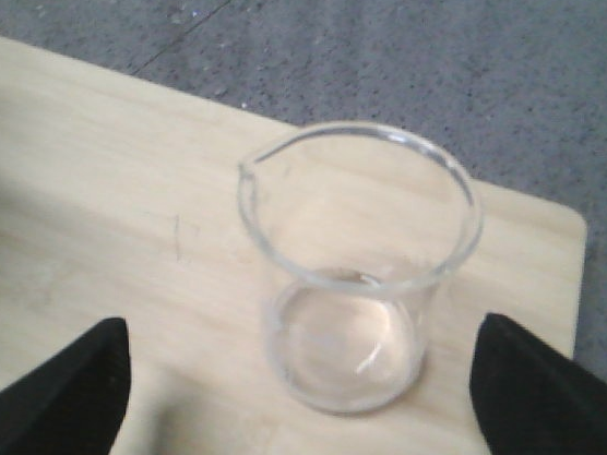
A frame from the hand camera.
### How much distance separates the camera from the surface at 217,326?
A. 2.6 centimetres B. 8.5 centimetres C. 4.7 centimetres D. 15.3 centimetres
D

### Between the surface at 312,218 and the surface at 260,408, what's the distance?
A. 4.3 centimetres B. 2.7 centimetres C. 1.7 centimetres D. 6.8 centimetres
D

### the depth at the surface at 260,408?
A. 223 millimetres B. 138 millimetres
B

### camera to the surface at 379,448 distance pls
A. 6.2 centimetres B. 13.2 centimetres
B

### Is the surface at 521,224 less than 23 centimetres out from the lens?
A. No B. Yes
B

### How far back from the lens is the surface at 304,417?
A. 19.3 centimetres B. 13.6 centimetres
B

